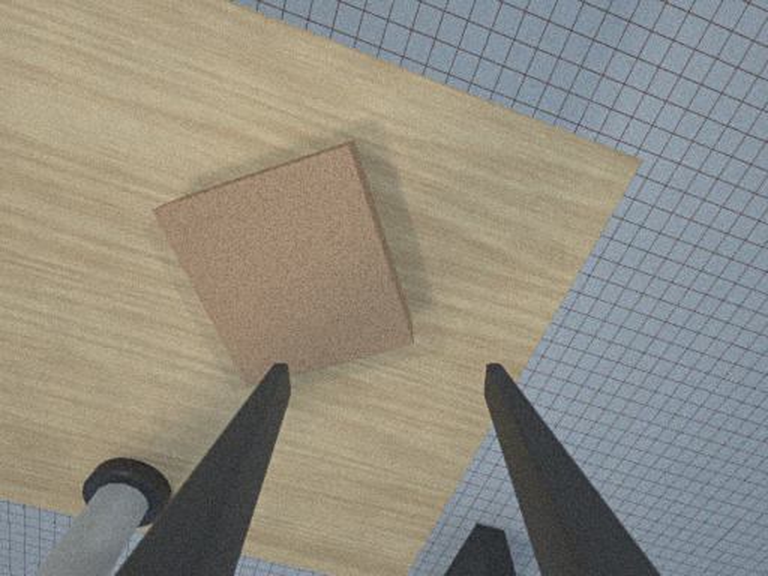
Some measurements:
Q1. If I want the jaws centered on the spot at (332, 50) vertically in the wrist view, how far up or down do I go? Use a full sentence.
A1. The up/down move of the end effector in its own frame that lines it up with the spot at (332, 50) is 12 cm up.

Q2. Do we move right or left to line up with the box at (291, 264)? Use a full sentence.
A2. The lateral correction needed for the box at (291, 264) is to the left.

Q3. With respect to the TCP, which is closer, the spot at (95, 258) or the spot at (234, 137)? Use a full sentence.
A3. Of the spot at (95, 258) and the spot at (234, 137), the one with less distance to the fingertips is the spot at (234, 137).

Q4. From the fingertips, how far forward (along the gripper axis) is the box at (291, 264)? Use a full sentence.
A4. Only counting the approach direction, the box at (291, 264) is forward of the fingertip plane by 19 cm.

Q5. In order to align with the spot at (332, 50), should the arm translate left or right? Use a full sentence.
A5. Horizontally, the spot at (332, 50) is offset from the gripper to the left.

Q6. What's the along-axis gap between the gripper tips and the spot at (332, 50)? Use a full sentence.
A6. Along where the gripper points, the separation between its tips and the spot at (332, 50) is 23 cm.

